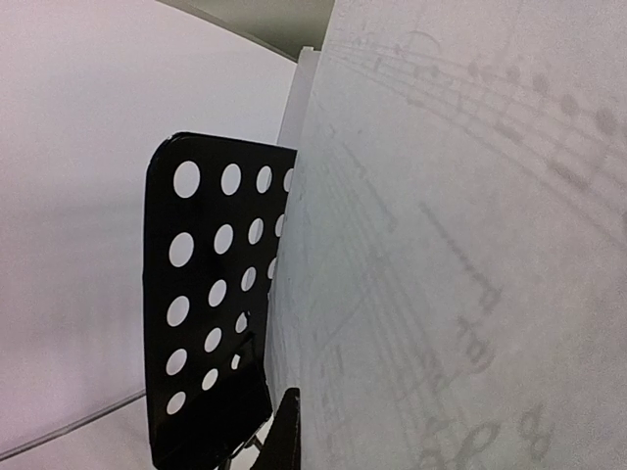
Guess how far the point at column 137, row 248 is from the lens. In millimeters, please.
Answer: Approximately 652mm
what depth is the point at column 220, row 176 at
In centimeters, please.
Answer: Approximately 21.5cm
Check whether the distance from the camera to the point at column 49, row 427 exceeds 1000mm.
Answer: No
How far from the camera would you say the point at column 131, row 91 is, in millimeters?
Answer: Approximately 521mm
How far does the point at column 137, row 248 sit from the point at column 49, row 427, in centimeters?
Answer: Approximately 48.7cm
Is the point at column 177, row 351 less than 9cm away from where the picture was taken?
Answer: No
